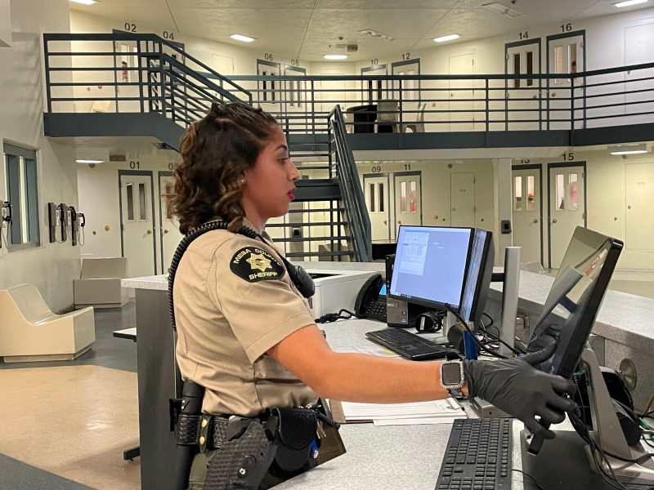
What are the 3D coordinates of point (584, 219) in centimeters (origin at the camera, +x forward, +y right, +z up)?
(1314, 545, 55)

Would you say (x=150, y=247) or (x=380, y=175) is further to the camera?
(x=380, y=175)

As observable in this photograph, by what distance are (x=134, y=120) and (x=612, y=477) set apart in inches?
297

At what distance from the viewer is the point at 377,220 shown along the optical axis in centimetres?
1564

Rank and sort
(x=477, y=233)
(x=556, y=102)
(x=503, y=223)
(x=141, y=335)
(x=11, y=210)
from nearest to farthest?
(x=477, y=233) < (x=141, y=335) < (x=11, y=210) < (x=503, y=223) < (x=556, y=102)

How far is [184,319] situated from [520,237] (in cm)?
1350

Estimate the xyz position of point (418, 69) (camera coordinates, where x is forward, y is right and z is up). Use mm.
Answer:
(14711, 2182, 4160)

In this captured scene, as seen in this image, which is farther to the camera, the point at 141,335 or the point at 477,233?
the point at 141,335

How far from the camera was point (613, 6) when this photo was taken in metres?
11.8

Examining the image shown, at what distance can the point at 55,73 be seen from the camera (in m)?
9.31

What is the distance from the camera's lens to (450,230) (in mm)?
2379

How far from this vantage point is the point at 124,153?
10.3m

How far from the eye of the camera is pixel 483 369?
1.08 m

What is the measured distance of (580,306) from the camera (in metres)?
1.10

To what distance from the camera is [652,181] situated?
12.5 meters

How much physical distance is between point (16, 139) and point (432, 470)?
7233 millimetres

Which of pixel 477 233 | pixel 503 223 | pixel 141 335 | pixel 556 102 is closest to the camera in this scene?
pixel 477 233

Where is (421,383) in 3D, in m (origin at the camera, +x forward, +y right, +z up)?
(1.08, 0.16, -0.24)

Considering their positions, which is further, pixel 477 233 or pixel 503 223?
pixel 503 223

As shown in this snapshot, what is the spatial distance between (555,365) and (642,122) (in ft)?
41.6

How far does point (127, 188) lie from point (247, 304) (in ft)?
39.6

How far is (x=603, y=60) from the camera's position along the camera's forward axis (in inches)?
492

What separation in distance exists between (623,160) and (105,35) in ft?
33.3
